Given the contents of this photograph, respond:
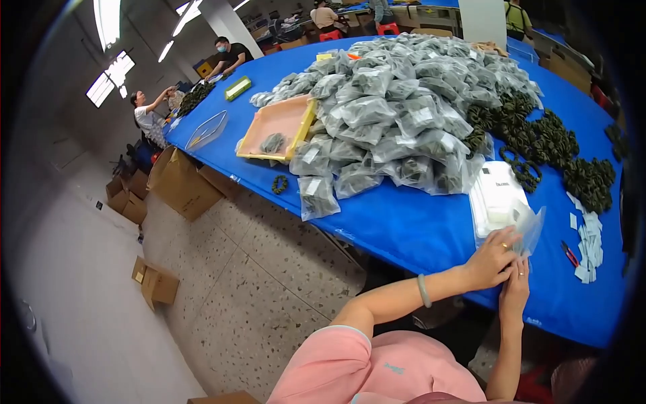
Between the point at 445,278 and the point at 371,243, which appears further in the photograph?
the point at 371,243

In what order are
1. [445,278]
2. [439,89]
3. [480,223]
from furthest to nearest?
1. [439,89]
2. [480,223]
3. [445,278]

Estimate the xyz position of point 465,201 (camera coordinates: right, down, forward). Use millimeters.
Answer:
(355, -8, 419)

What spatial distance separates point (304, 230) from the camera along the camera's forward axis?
57.21 inches

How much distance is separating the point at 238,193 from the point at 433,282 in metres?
1.961

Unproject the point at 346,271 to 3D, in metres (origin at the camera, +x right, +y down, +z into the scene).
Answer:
(0.152, 0.401, 1.193)

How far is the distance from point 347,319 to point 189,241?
2316 mm

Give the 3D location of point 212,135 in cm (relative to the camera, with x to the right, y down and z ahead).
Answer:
(-73.8, -47.1, 120.8)

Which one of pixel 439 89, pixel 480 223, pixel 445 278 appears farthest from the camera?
pixel 439 89

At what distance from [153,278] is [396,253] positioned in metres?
2.197

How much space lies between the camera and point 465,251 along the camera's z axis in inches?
14.42

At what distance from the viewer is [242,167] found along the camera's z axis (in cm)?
85.2

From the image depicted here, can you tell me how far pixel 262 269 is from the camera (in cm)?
144.4

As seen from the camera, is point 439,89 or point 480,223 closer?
point 480,223

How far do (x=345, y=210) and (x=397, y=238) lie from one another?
15.5 cm

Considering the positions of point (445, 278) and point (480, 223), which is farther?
point (480, 223)

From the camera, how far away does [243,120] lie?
1.189 m

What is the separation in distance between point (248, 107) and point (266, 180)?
0.870 m

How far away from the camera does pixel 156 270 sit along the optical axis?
146.2 centimetres

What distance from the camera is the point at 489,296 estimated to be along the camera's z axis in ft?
0.970

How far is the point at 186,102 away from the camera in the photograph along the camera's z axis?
2.153m

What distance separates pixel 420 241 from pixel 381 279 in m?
0.251

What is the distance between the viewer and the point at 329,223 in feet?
1.776
